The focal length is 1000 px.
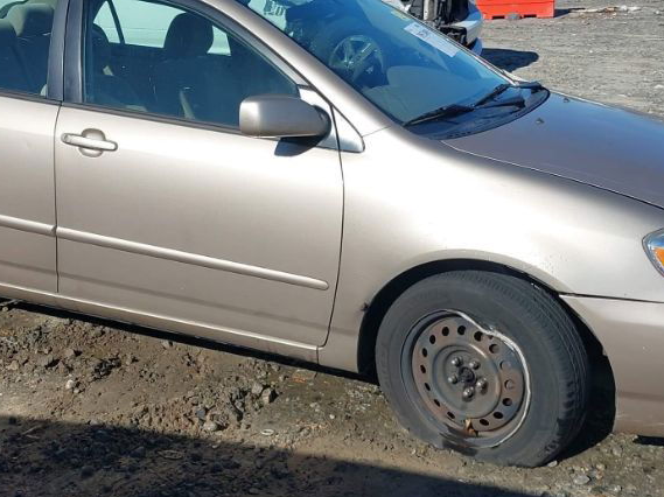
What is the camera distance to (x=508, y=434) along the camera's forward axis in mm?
3459

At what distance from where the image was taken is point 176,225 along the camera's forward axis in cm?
371

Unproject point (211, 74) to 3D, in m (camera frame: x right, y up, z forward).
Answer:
(-0.46, 0.67, 3.82)

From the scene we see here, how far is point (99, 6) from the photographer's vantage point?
4011 mm

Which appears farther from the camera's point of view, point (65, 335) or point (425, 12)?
point (425, 12)

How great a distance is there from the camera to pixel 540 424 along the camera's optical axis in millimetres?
3367

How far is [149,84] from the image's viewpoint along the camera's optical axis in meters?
3.87

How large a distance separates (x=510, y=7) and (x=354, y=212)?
1637cm

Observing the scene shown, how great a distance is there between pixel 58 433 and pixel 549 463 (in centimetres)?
177

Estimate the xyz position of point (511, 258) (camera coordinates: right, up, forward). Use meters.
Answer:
(0.57, -0.03, 3.28)

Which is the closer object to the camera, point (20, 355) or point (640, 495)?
point (640, 495)

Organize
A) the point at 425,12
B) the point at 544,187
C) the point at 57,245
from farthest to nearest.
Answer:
the point at 425,12 > the point at 57,245 > the point at 544,187

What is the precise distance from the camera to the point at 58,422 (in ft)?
12.4

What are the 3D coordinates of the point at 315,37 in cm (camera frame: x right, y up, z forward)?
(-7, 83, 394)

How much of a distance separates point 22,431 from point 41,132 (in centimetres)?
116

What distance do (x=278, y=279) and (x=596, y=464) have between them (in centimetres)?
127

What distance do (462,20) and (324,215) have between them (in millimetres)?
8286

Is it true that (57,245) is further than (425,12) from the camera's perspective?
No

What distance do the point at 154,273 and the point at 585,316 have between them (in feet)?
5.21

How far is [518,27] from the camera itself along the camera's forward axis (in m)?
17.4

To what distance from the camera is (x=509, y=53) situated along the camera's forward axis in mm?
13808

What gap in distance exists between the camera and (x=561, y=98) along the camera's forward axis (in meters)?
4.51

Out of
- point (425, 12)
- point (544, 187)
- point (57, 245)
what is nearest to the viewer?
point (544, 187)
